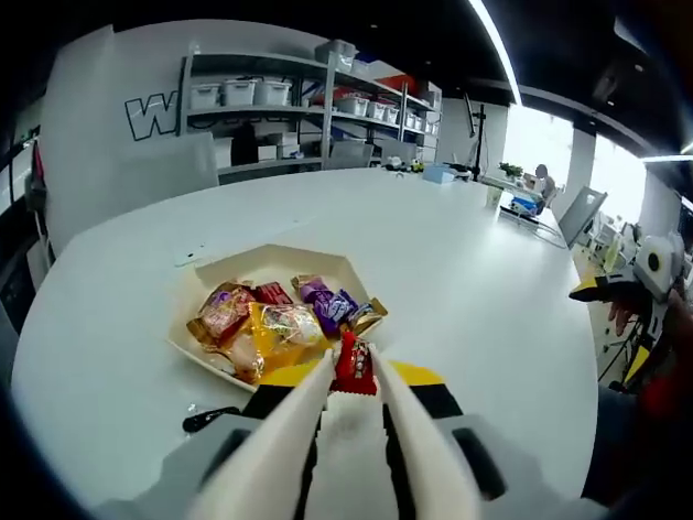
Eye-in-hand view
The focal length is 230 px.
Input: Give the depth of the red snack at pixel [355, 366] relative to the camera.
[a] 7.9 cm
[b] 12.1 cm
[c] 5.1 cm
Output: [b]
Input: how far away is the tray at pixel [320, 261] from the spot at pixel [238, 225]
[a] 43.4 cm
[b] 70.2 cm
[c] 26.9 cm
[d] 113.3 cm
Output: [c]
Input: Which one is more in the foreground, the spot at pixel [283, 151] or the table at pixel [478, 272]?
[a] the spot at pixel [283, 151]
[b] the table at pixel [478, 272]
Output: [b]
Input: Could you estimate how far the tray at pixel [320, 261] is from the camera?
[a] 11.7 cm
[b] 7.5 cm
[c] 28.8 cm
[d] 18.3 cm
Output: [c]
Input: Could you tell me how far apart the spot at pixel [278, 68] and the table at pixel [478, 272] really are?
[a] 549.2 cm
[b] 65.9 cm
[c] 133.6 cm
[d] 270.9 cm
Output: [d]
Input: Which object, the spot at pixel [382, 71] or the spot at pixel [180, 420], has more distance to the camera?
[a] the spot at pixel [382, 71]
[b] the spot at pixel [180, 420]
Output: [a]
